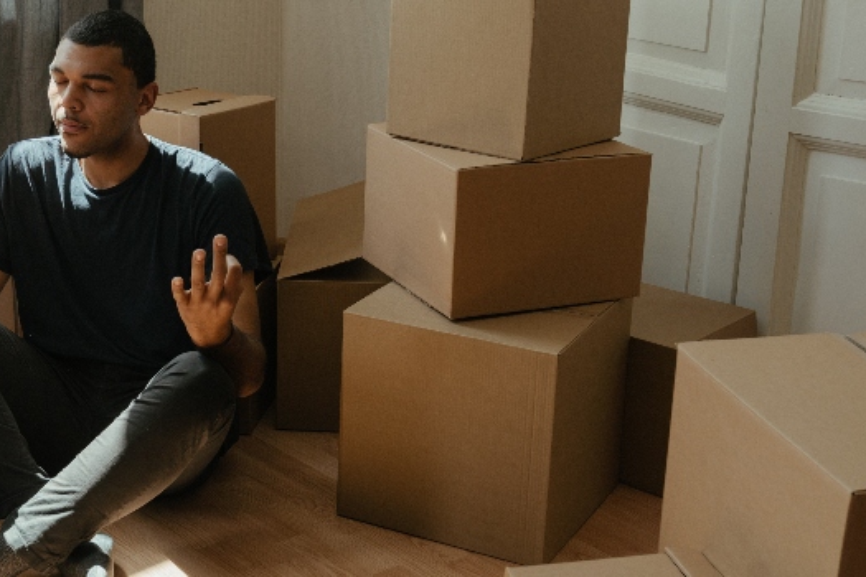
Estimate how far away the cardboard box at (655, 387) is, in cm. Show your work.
Edge pixels: (700, 296), (651, 494)
Real span: about 34.1 cm
Apparent span = sqrt((700 - 651)^2 + (494 - 296)^2) = 204 px
Focal length: about 1330 px
Depth = focal length * real span / apparent span = 1330 * 34.1 / 204 = 222.3 cm
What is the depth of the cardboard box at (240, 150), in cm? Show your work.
Edge pixels: (143, 116), (277, 244)
Real span: about 35.5 cm
Apparent span = sqrt((277 - 143)^2 + (244 - 116)^2) = 185 px
Depth = focal length * real span / apparent span = 1330 * 35.5 / 185 = 255.2 cm
